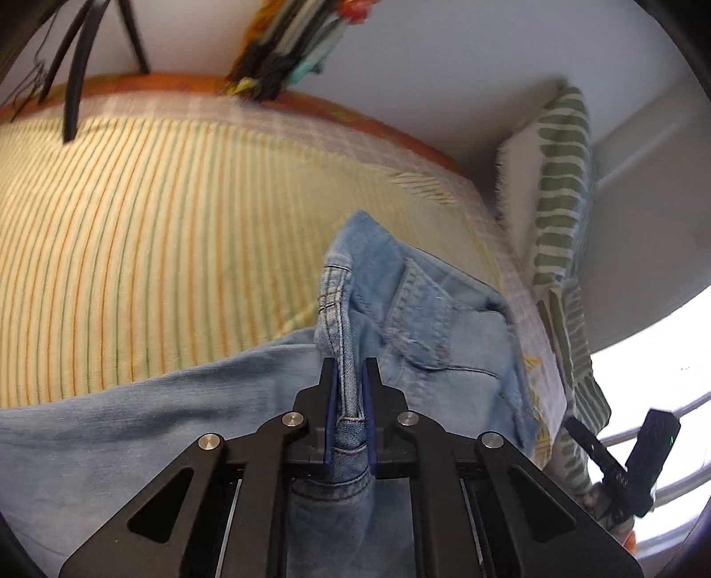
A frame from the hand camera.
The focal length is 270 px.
If I drew a straight line from the spot at 470,143 to the yellow striped sheet seen at 147,249, how long would it be?
a. 124.2 cm b. 78.2 cm
b
Determine whether the spot at 367,76 is located at a distance greater than 89 cm from the camera.
a. No b. Yes
a
Identify the one closer to the camera: the yellow striped sheet seen at 147,249 or the spot at 470,143.
a. the yellow striped sheet seen at 147,249 b. the spot at 470,143
a
Say whether the spot at 179,119 sits closer to the lens than the spot at 552,349 does.
a. No b. Yes
b
Could you estimate how far the spot at 164,409 is from the camera?
a. 11.2 cm b. 20.5 cm c. 37.5 cm d. 68.6 cm
a
distance camera the spot at 160,371
a. 3.1 cm b. 14.2 cm c. 30.5 cm d. 6.6 cm
b
Is the separation between the spot at 460,192 and the camera under 110 cm?
a. Yes b. No
a
